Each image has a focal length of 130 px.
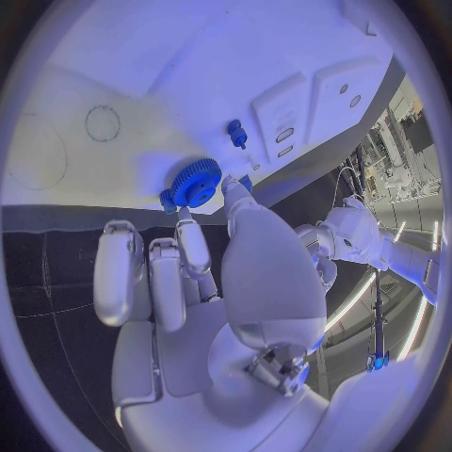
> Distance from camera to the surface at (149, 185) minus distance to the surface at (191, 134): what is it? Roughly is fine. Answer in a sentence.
The additional distance from the camera to the surface at (149, 185), beyond the surface at (191, 134), is 3 centimetres.
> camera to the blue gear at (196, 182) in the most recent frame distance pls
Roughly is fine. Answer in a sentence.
The estimated depth of the blue gear at (196, 182) in the most recent frame from the camera is 13 centimetres.
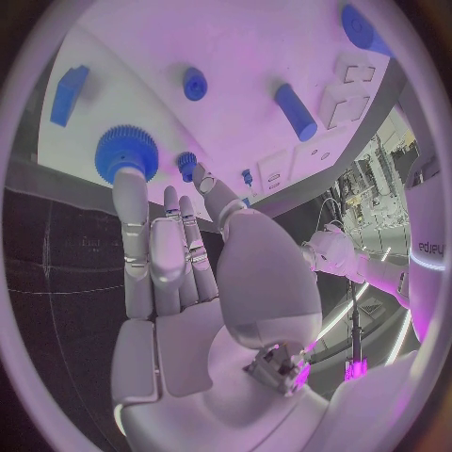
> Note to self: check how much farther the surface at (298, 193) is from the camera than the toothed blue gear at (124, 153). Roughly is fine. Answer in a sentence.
The surface at (298, 193) is farther from the camera than the toothed blue gear at (124, 153) by 32 centimetres.
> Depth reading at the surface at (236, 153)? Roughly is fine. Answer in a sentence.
The estimated depth of the surface at (236, 153) from the camera is 15 centimetres.
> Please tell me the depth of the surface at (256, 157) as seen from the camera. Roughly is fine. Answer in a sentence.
The range from the camera to the surface at (256, 157) is 17 centimetres.
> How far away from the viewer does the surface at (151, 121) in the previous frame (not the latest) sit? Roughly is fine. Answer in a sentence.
The surface at (151, 121) in the previous frame (not the latest) sits 7 centimetres from the camera.
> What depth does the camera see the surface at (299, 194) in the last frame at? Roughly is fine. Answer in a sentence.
The camera is separated from the surface at (299, 194) in the last frame by 42 centimetres.
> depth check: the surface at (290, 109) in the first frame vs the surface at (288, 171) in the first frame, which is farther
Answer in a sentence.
When the surface at (290, 109) in the first frame and the surface at (288, 171) in the first frame are compared by camera distance, the farther is the surface at (288, 171) in the first frame.
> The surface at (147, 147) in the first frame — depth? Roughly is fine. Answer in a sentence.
Measured from the camera, the surface at (147, 147) in the first frame is 8 centimetres away.
